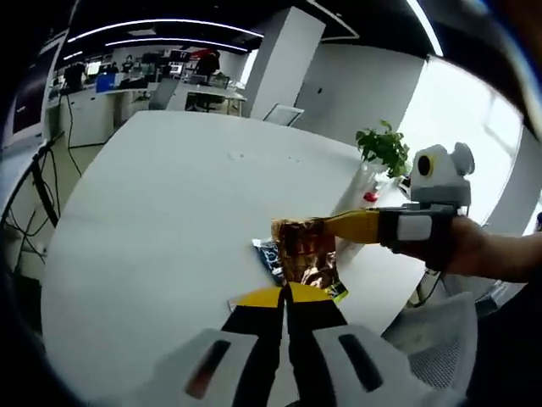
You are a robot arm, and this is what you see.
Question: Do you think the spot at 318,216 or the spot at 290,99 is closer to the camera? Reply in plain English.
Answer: The closer one is the spot at 318,216.

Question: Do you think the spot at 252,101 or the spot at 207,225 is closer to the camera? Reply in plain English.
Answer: The closer one is the spot at 207,225.

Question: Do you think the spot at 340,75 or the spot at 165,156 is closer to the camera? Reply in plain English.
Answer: The closer one is the spot at 165,156.

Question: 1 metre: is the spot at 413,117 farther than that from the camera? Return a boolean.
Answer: True

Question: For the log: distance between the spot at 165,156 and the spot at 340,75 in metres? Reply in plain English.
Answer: It's about 3.38 metres.

